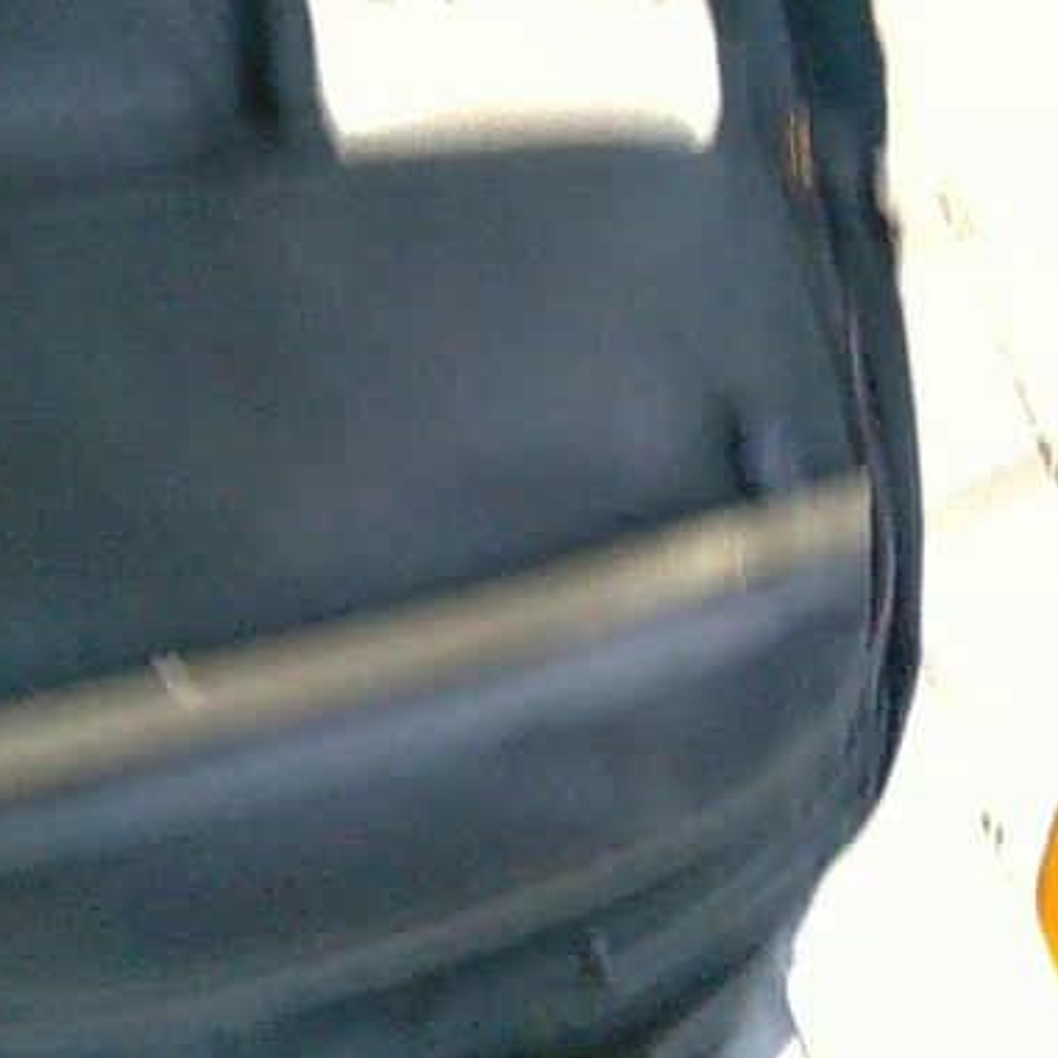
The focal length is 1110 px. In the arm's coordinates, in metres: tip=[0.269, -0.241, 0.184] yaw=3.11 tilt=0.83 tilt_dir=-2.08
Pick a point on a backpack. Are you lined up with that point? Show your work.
Backpack: pixel (285, 416)
Going straight down, the gripper lands at: (192, 787)
Error right in the image ≈ 0.013 m
Error up in the image ≈ 0.069 m
Image right, in the arm's axes = (cos(yaw), sin(yaw)) = (cos(3.11), sin(3.11)) = (-1.000, 0.032)
Image up, in the arm's axes = (-sin(yaw), cos(yaw)) = (-0.032, -1.000)
Move = error right * image right + error up * image up = 0.013 * (-1.000, 0.032) + 0.069 * (-0.032, -1.000) = (-0.015, -0.069) m
Goal = tip + move = (0.269, -0.241) + (-0.015, -0.069) = (0.254, -0.310) m
Distance to move = sqrt((-0.015)^2 + (-0.069)^2) = 0.071 m
Lined up (within 0.02 m)? 0.071 >= 0.02, so no
